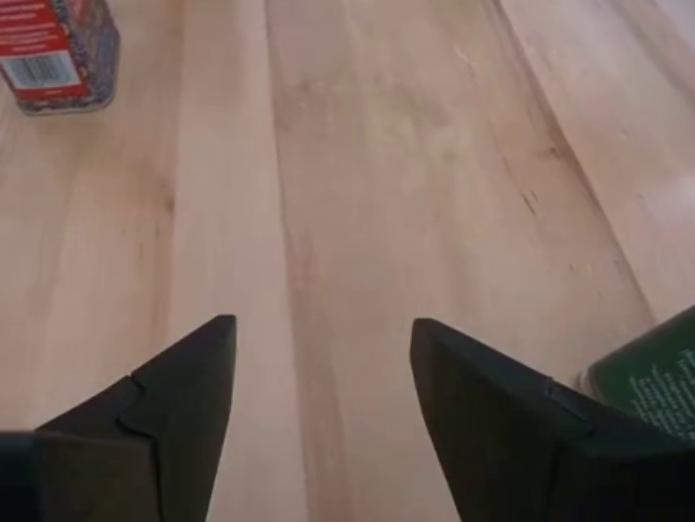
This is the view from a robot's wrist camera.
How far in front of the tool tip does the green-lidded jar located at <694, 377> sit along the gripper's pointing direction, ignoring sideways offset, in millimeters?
9 mm.
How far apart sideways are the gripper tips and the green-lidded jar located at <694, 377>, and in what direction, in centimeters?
9.2 cm to the right.
